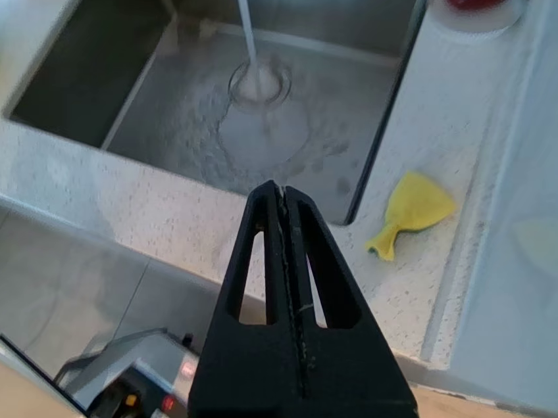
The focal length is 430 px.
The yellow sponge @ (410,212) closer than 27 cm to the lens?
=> no
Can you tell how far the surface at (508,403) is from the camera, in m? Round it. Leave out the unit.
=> 0.39
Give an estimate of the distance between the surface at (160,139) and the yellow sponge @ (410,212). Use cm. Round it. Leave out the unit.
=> 48
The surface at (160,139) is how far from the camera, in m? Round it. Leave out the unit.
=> 0.76
